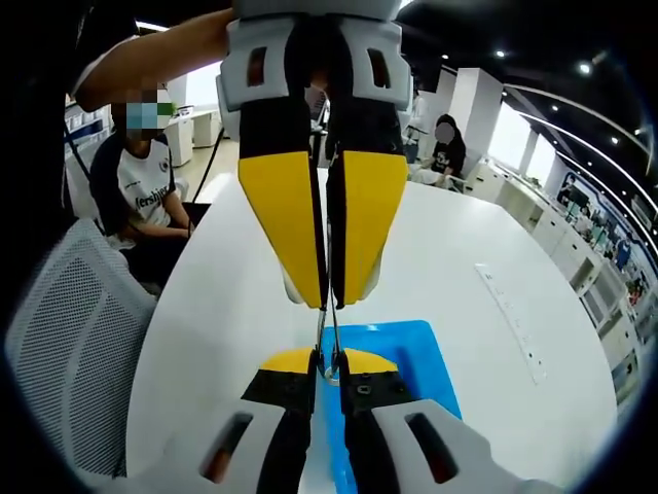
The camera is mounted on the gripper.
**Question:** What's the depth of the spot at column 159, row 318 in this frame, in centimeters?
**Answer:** 20.7

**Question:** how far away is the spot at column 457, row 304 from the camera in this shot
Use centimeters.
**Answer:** 31.2

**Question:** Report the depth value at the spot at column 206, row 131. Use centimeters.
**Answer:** 298.4

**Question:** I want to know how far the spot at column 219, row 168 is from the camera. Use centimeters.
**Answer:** 248.8

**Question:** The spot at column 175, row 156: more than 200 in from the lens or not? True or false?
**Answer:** false

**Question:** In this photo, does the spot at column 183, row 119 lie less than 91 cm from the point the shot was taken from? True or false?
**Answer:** false

